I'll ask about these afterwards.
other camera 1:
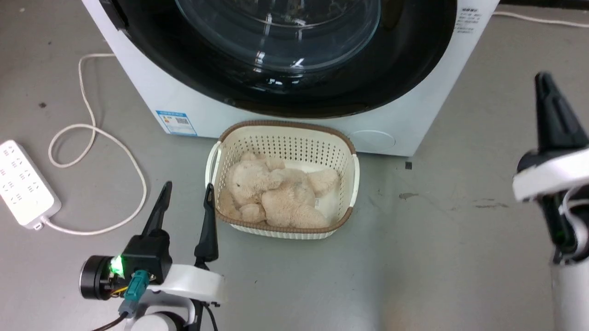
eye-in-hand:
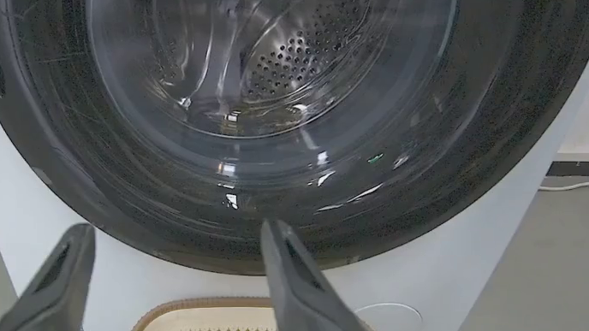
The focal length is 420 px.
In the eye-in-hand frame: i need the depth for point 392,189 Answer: roughly 427 mm
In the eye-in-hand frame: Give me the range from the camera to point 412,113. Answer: roughly 426 mm
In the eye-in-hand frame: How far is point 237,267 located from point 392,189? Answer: roughly 173 mm
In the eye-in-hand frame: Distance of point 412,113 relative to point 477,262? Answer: roughly 232 mm
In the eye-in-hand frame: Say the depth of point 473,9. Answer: roughly 379 mm
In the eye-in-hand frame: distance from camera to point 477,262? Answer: roughly 549 mm
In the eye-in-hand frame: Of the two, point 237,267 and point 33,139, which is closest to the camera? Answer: point 33,139
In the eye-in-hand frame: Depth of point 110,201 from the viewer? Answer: roughly 387 mm
